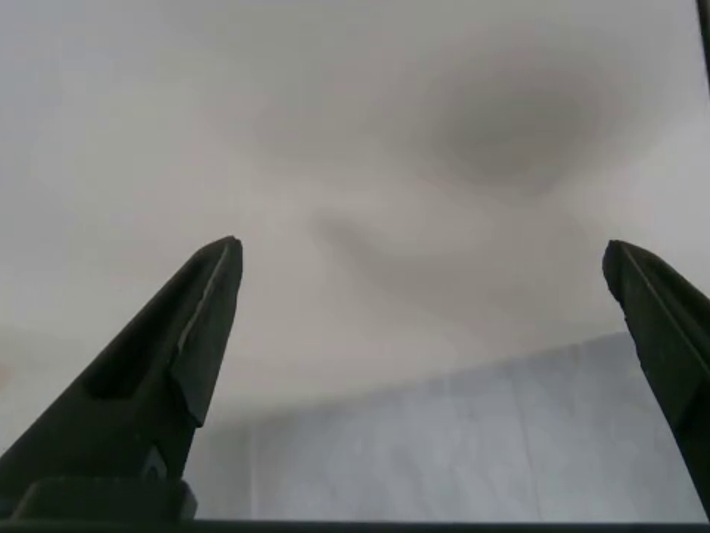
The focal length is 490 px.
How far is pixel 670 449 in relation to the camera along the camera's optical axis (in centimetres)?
50.2

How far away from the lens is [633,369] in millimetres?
547

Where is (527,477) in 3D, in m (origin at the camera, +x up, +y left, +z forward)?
(-0.274, -0.224, 0.610)

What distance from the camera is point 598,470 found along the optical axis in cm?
55.1

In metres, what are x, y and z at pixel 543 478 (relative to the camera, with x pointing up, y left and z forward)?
(-0.270, -0.240, 0.596)

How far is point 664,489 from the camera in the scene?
1.636ft

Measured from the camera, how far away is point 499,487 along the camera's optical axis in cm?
63.5

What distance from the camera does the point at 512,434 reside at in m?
0.638

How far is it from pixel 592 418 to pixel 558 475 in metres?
0.085

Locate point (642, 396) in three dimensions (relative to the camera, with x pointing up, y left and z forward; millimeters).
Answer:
(-150, -333, 533)

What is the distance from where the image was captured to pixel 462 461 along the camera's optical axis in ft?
2.239

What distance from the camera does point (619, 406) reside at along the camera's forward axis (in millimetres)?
550

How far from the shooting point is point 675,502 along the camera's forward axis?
48.9 cm
